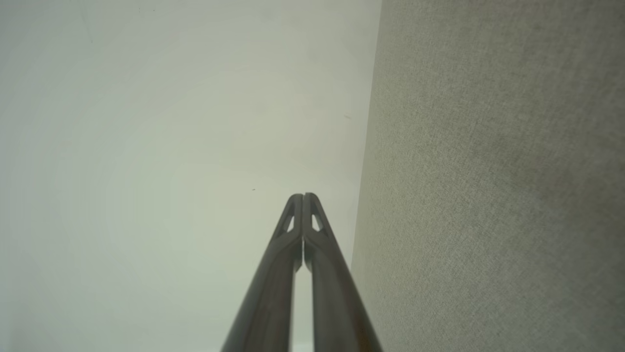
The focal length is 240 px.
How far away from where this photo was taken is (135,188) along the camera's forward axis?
50.9 centimetres

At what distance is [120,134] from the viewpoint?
1.473ft
